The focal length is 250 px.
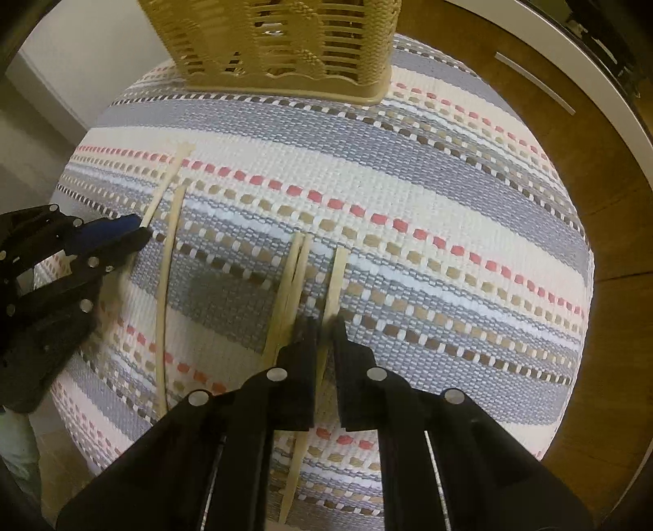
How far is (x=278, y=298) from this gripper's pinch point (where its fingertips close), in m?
0.033

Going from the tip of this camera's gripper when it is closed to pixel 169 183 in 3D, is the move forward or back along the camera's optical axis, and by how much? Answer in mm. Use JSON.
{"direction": "forward", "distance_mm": 20}

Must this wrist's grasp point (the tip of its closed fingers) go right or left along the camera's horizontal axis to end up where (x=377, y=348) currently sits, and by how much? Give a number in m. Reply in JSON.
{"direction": "right", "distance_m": 0.026}

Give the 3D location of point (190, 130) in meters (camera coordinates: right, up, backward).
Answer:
(-0.108, 0.109, -0.158)

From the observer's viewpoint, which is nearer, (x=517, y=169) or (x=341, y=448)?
(x=341, y=448)

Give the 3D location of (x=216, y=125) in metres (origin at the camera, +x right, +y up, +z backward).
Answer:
(-0.084, 0.108, -0.158)

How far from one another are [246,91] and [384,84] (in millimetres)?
109

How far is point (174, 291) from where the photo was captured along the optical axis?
135 millimetres

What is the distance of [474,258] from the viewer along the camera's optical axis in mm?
133

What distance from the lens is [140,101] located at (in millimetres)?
174

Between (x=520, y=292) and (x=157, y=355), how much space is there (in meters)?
0.238

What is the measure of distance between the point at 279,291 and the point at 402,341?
0.071 metres

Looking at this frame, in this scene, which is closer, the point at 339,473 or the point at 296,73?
the point at 339,473

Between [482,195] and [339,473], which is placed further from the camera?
[482,195]

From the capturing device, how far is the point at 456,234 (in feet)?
0.447

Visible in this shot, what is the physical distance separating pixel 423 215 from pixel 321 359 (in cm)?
10.0

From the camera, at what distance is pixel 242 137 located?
0.154 meters

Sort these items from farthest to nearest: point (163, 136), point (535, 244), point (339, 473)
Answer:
1. point (163, 136)
2. point (535, 244)
3. point (339, 473)

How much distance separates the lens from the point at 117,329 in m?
0.131

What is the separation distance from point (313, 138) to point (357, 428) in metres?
0.160

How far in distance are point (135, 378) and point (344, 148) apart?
0.698ft

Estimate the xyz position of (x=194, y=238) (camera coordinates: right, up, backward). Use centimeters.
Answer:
(-8.2, 1.7, -14.1)

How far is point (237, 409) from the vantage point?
0.201ft

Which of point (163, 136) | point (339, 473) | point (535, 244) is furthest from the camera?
point (163, 136)

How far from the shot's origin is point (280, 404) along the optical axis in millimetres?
70

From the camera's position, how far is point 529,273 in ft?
0.427

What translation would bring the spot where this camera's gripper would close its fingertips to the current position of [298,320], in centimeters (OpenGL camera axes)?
(-1.6, 0.8, -0.1)
